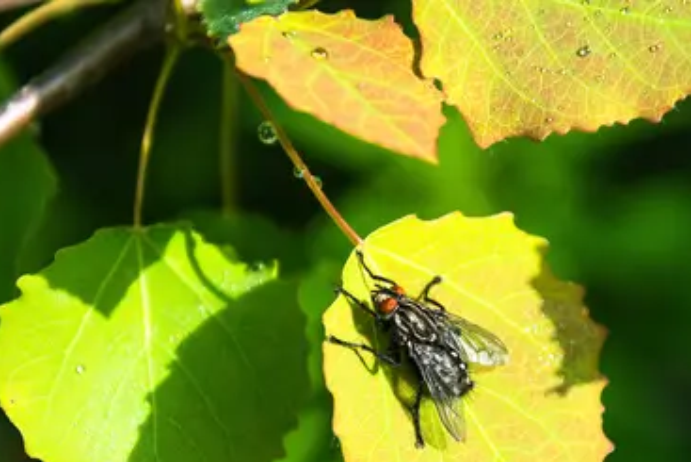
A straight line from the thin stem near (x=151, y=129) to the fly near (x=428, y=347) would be 4cm long.
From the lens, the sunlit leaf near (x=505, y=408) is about 15cm away.
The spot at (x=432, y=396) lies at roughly 15cm from the camera.
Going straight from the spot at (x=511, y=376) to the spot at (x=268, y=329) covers 2cm.
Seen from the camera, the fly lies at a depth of 15cm.
